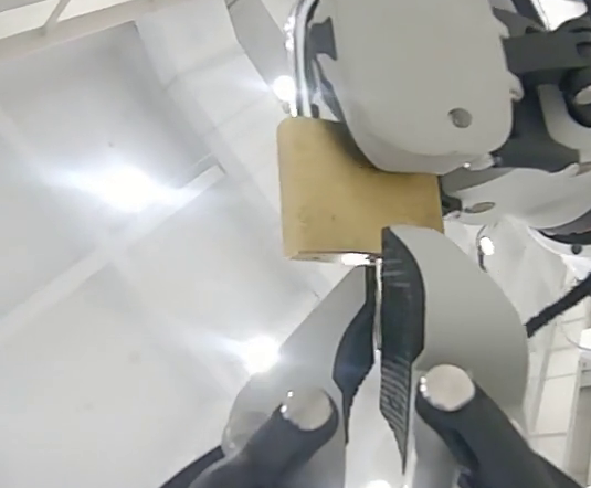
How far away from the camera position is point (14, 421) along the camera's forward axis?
2745mm

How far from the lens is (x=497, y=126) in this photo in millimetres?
178

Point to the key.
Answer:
(378, 284)

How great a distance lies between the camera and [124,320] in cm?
324.8

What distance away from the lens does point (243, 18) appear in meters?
4.667

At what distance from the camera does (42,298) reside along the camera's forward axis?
2983mm

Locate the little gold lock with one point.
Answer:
(324, 193)
